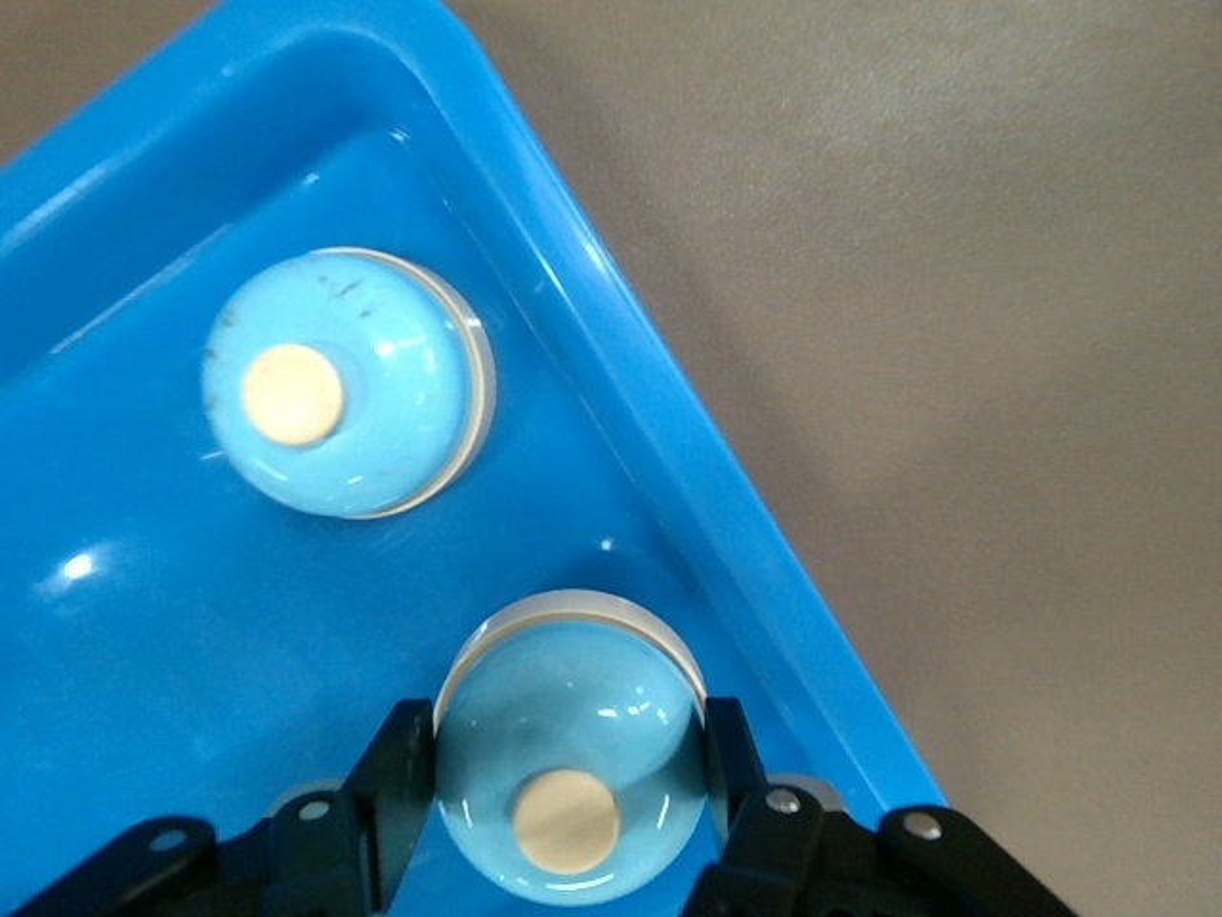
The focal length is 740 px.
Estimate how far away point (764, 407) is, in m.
0.19
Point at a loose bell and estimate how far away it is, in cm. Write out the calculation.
Pixel: (346, 405)
Edges: (201, 383), (493, 383)
Size in pixels = 493 - 201 = 292 px
True size ≈ 6.2 cm
Depth = focal length · true size / size in pixels = 740 · 6.2 / 292 = 15.7 cm
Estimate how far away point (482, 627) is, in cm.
16.9
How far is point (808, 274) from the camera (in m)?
0.18
